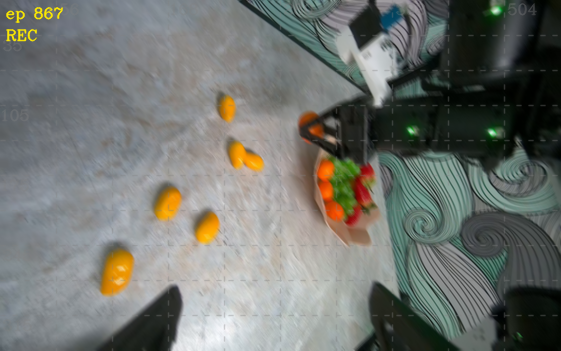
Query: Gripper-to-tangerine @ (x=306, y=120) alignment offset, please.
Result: Depth aside, aligning with the tangerine @ (x=306, y=120) needs a move of 1.8 inches to the right and 1.2 inches up.
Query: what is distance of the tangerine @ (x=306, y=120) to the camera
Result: In this image, the depth of the tangerine @ (x=306, y=120) is roughly 11.4 inches.
